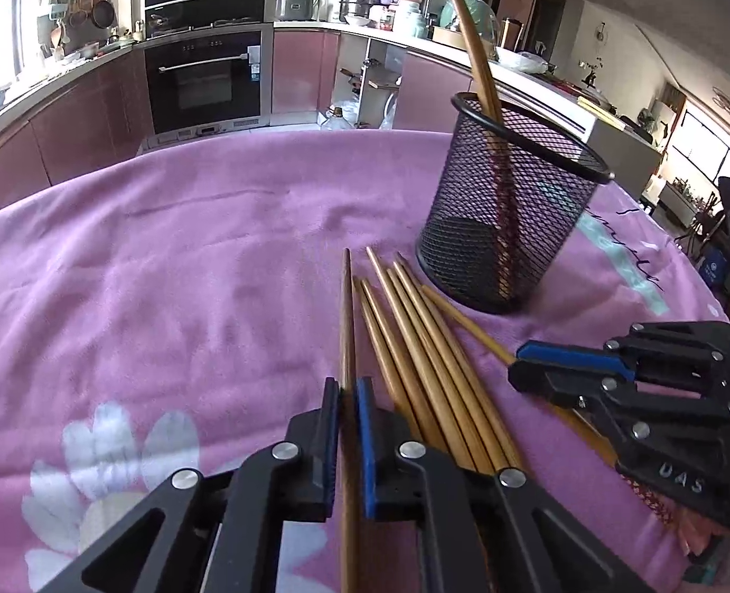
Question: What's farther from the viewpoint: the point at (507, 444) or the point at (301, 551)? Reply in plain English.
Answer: The point at (507, 444) is more distant.

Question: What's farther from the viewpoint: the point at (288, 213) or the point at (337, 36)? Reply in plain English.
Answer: The point at (337, 36) is more distant.

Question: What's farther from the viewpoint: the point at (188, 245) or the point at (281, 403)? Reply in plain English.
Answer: The point at (188, 245) is more distant.

